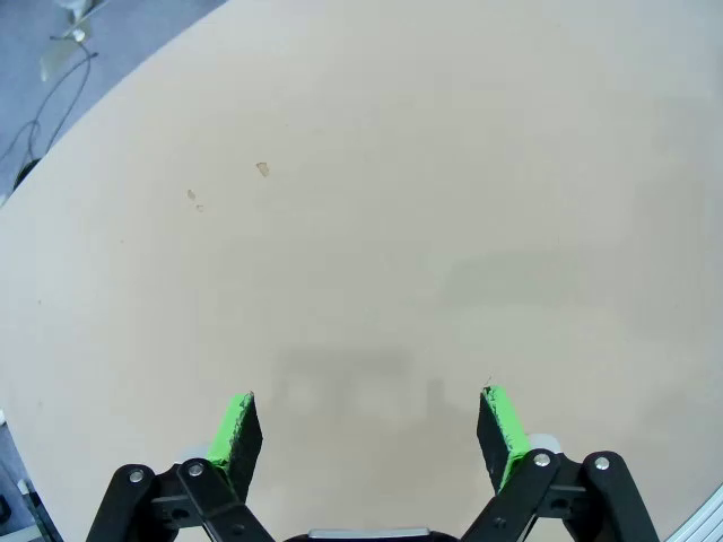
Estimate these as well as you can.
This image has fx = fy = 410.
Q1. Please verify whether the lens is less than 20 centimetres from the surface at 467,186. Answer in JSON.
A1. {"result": false}

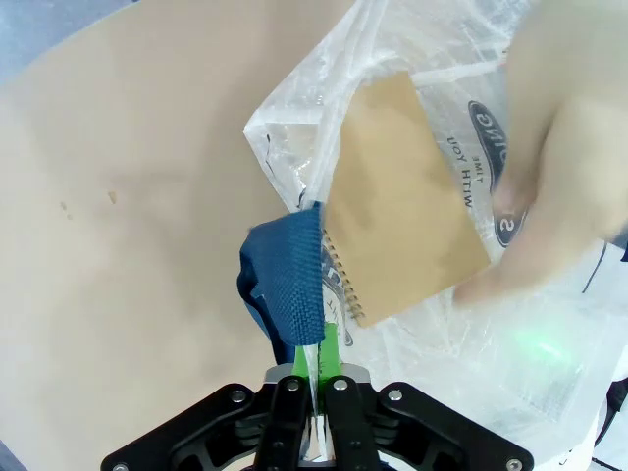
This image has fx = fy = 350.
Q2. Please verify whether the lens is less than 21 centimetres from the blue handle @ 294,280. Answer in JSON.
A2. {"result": true}

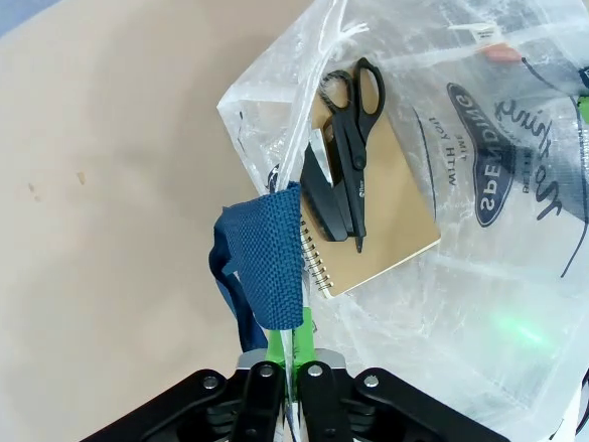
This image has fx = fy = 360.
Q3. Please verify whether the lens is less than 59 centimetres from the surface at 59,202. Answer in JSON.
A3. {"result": true}

